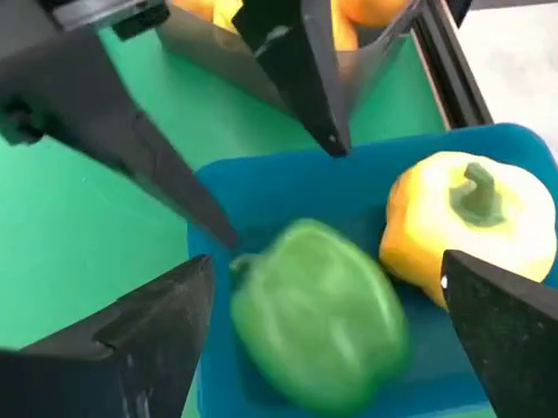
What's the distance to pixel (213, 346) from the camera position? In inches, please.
6.6 in.
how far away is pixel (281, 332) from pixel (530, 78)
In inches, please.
62.0 in.
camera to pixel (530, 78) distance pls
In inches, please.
52.3 in.
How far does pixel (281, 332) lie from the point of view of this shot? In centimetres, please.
14.9 cm.
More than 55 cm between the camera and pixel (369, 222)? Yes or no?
No.
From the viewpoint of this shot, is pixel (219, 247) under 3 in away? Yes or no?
No.
